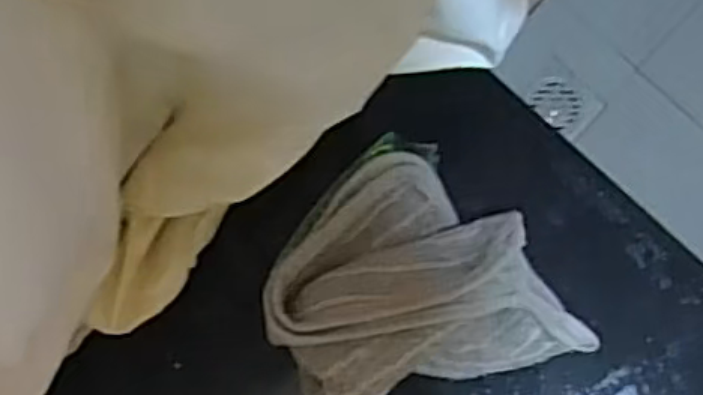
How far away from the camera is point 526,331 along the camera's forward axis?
1.308 feet

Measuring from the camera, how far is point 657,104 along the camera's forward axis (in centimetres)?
129.0

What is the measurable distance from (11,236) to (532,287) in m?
0.224

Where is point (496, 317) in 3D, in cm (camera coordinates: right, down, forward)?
(6.6, 5.5, 40.2)

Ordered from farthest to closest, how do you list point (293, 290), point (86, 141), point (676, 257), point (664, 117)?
point (664, 117)
point (676, 257)
point (293, 290)
point (86, 141)

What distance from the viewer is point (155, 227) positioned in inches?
16.21

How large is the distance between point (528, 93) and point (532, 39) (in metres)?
0.076

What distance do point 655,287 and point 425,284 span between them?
0.118 meters

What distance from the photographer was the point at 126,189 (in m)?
0.402

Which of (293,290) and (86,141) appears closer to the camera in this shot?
(86,141)

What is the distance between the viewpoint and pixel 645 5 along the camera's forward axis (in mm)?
1236

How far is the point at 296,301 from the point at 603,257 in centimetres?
15.1

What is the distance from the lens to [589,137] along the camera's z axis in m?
1.251

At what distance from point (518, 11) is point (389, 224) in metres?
0.123

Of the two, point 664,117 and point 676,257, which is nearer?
point 676,257

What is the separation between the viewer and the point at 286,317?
1.225ft

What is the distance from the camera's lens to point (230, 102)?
0.372 m

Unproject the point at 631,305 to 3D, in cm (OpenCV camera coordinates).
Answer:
(13.3, 5.1, 41.9)

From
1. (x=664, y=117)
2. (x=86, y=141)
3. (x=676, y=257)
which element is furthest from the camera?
(x=664, y=117)

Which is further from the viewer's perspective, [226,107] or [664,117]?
[664,117]

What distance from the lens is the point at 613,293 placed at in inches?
16.57

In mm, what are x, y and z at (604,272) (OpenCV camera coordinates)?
(121, 36, 422)

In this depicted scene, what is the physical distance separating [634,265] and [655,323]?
0.029 meters
